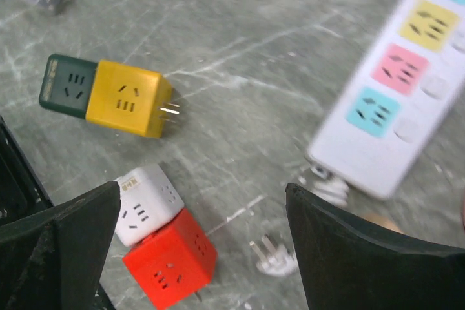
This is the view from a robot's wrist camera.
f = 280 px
the white power strip at pixel 417,68 ↔ the yellow cube adapter at pixel 126,92 distance:
9.9 in
the yellow cube adapter at pixel 126,92 real-world length:
5.2 in
the yellow cube adapter at pixel 126,92 distance from lens:
9.9 in
the yellow cube adapter at pixel 126,92_width:
2.3 in
